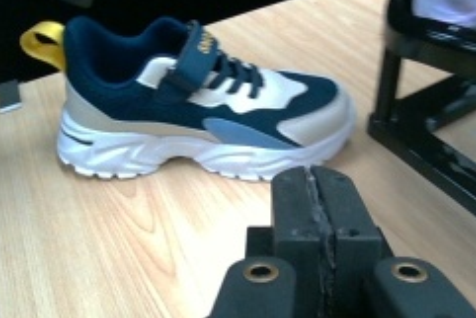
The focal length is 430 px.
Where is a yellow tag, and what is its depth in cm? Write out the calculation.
Position in the image: (40, 40)
Edge pixels: (22, 46), (62, 46)
Span in pixels = 62 − 22 = 40 px
Actual span ≈ 2.6 cm
Distance = focal length × actual span / span in pixels = 430 × 2.6 / 40 = 27.9 cm
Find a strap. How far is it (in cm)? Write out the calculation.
Position in the image: (184, 79)
Edge pixels: (173, 101), (207, 34)
Span in pixels = √((207 − 173)² + (101 − 34)²) = 75 px
Actual span ≈ 4.9 cm
Distance = focal length × actual span / span in pixels = 430 × 4.9 / 75 = 28.1 cm
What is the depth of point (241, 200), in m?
0.300
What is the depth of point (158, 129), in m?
0.297
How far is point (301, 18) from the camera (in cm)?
49.7
